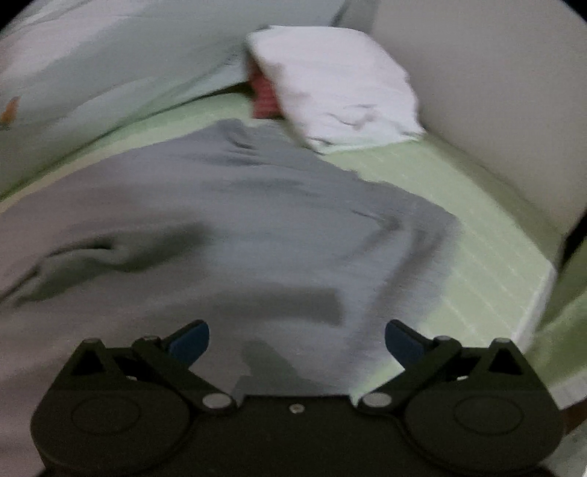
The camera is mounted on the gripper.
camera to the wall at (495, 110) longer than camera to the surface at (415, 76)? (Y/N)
N
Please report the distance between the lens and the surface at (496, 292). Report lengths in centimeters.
Close to 21.4 cm.
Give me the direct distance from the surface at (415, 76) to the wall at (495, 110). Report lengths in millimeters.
My estimate is 178 mm.
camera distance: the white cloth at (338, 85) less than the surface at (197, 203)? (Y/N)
N
